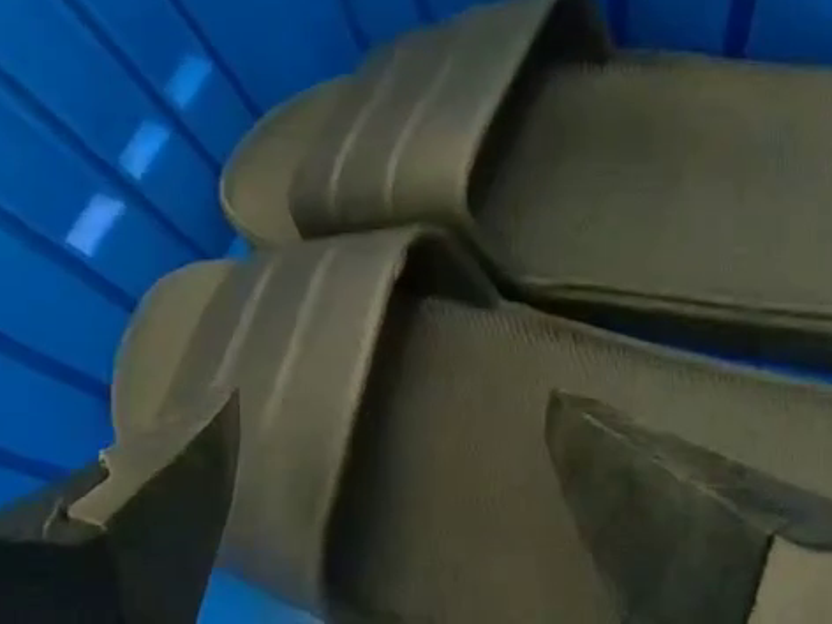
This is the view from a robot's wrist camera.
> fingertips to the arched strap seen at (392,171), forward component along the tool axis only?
4 centimetres
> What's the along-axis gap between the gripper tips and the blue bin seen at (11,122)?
8 centimetres
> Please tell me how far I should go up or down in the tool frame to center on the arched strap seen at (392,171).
4 centimetres up
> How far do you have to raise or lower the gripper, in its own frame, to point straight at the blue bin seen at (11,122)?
5 centimetres up
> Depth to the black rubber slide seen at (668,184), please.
14 centimetres
